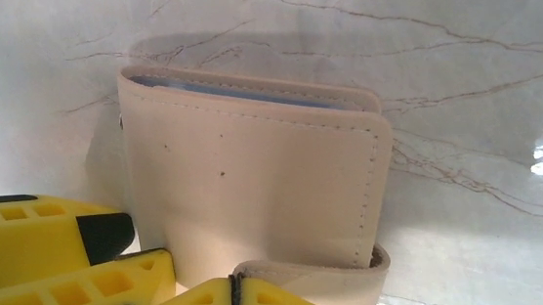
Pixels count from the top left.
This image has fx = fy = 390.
Does the width of the tan folding wallet located at x=257, y=176 exceed 0.11 m? Reply YES or NO. -> NO
The tan folding wallet located at x=257, y=176 — depth? Measure in m. -> That's 0.098 m.
